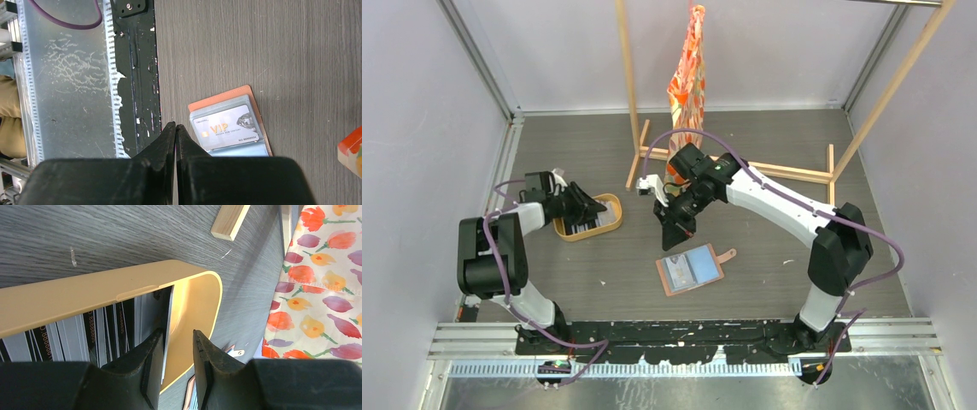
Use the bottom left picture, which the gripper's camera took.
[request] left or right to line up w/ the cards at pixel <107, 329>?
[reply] Left, judging by the image.
